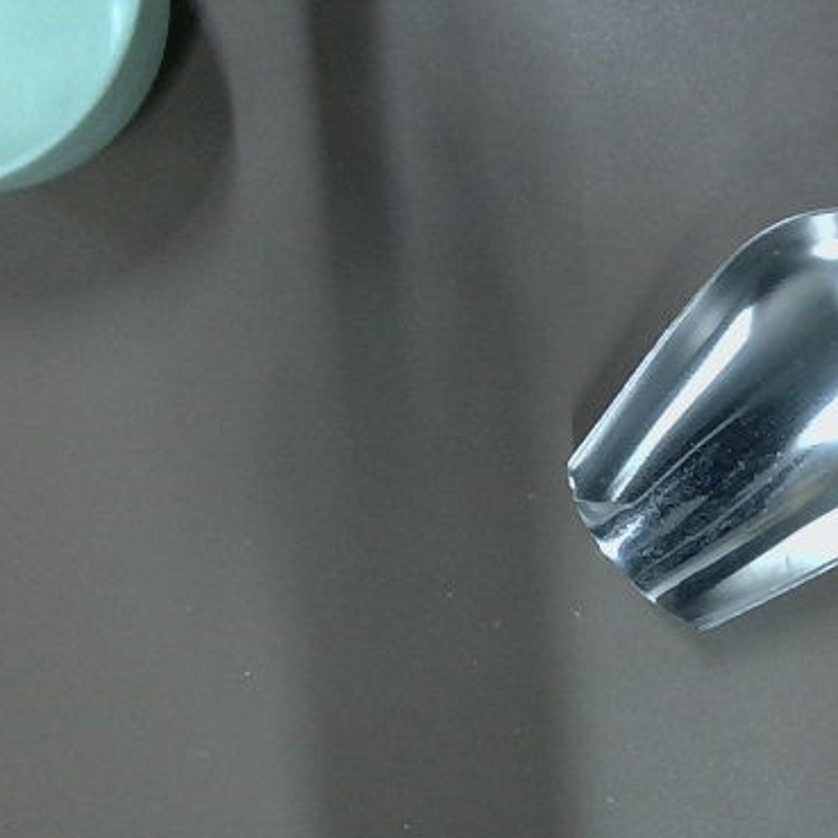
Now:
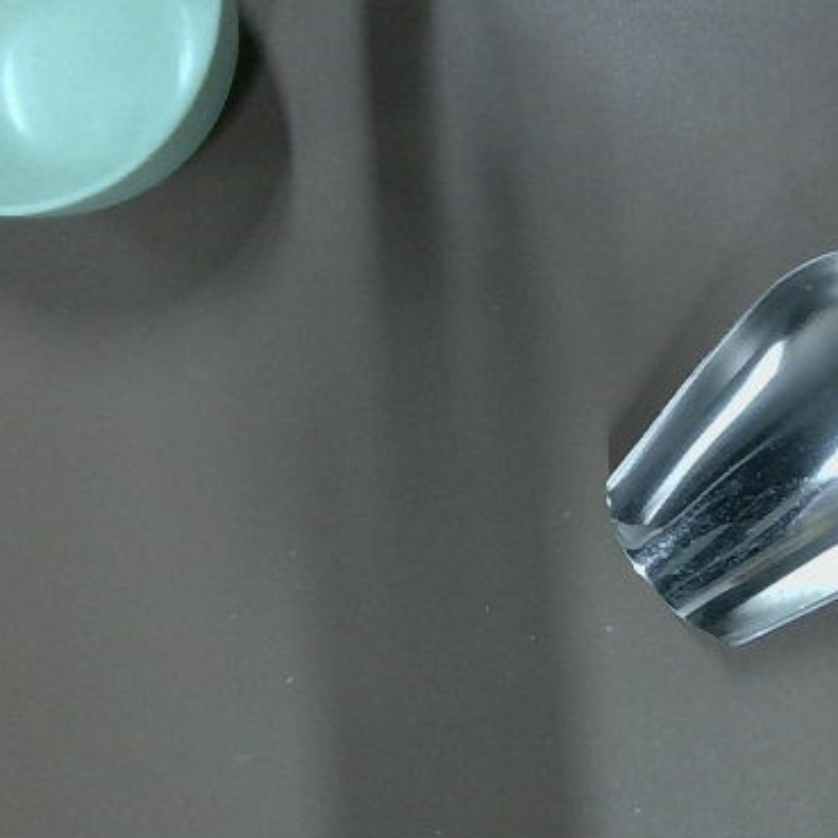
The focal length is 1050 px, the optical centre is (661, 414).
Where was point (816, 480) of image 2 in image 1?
[789, 454]
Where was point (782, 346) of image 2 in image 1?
[750, 313]
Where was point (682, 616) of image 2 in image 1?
[651, 599]
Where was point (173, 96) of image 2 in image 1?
[103, 64]
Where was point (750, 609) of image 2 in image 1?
[722, 591]
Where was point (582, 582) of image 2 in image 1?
[548, 566]
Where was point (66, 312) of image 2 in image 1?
[2, 295]
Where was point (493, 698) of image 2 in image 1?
[459, 688]
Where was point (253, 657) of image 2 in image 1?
[208, 651]
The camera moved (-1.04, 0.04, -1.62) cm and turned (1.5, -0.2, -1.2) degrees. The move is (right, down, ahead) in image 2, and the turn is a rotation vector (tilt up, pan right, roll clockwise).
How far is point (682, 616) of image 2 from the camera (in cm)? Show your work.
Same point in image 1: (651, 599)
Lens distortion: small
Without the rotation = (651, 599) rotated by (-1.5, 0.2, 1.2) degrees = (650, 627)
Disparity in x = 650 - 682 = -32 px
Pixels from centre = 650 - 661 = -11 px
Depth = (focal length * move right - pixels from centre * move ahead) / disparity = (1050 * (-1.04) - (-11) * (-1.62)) / (-32) = (-1092 - 17.82) / (-32) = -1109.82 / (-32) = 34.7 cm
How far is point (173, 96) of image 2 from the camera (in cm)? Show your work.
Same point in image 1: (103, 64)
Lens distortion: small
Without the rotation = (103, 64) rotated by (-1.5, 0.2, 1.2) degrees = (119, 83)
Disparity in x = 119 - 173 = -54 px
Pixels from centre = 119 - 661 = -542 px
Depth = (focal length * move right - pixels from centre * move ahead) / disparity = (1050 * (-1.04) - (-542) * (-1.62)) / (-54) = (-1092 - 878.04) / (-54) = -1970.04 / (-54) = 36.5 cm
